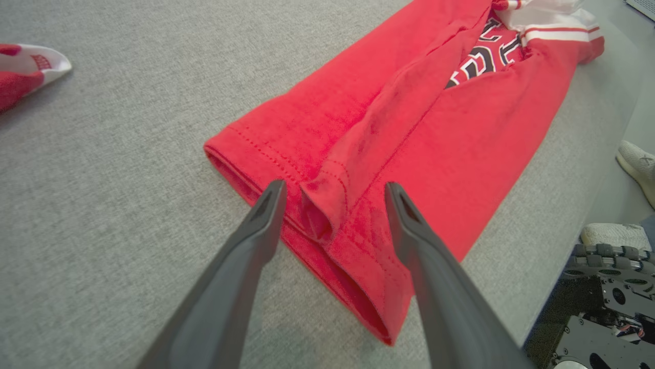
does pixel (421, 105) exceed 0.4 m in distance from the camera
Answer:
No
does pixel (342, 53) exceed 0.33 m in distance from the camera
Answer:
No
does pixel (492, 226) exceed 0.4 m in distance from the camera
Answer:
No
